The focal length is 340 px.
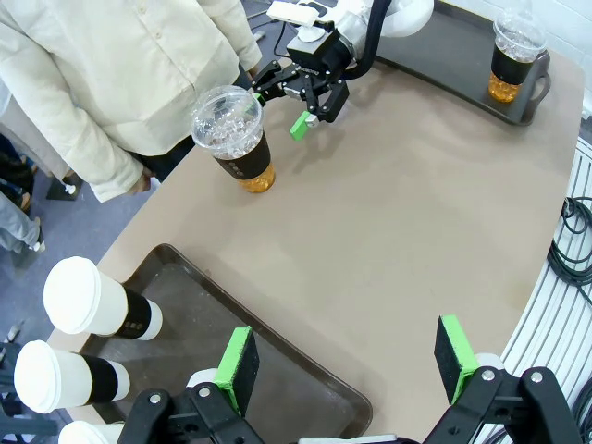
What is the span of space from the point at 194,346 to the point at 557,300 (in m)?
0.637

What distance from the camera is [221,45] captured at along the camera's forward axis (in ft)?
2.022

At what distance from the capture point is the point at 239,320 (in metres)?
0.443

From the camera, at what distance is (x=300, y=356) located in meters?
0.391

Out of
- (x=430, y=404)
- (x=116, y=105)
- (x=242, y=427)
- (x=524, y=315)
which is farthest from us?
(x=116, y=105)

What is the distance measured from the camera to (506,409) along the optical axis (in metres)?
0.078

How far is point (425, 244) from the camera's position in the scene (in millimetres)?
437

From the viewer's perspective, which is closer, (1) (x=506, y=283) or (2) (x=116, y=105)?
(1) (x=506, y=283)

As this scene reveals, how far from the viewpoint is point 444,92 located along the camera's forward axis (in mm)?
528

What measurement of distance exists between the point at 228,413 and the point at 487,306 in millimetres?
414

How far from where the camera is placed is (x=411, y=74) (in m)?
0.544

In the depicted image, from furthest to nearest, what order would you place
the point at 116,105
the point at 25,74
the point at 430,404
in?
the point at 116,105
the point at 25,74
the point at 430,404

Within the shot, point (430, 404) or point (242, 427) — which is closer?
point (242, 427)

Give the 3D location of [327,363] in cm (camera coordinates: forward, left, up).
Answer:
(40.3, -4.1, -17.3)

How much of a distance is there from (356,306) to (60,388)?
0.382 metres

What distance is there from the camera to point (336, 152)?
1.701 feet

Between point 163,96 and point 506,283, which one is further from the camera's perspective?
point 163,96

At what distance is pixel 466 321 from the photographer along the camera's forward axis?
388mm

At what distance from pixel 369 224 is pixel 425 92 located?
278mm

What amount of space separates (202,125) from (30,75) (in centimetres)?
36.1

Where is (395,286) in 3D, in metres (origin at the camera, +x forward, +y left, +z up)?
(0.425, -0.132, -0.078)

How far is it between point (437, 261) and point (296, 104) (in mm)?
359

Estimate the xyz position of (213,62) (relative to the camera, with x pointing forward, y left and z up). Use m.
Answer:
(0.612, 0.167, 0.334)
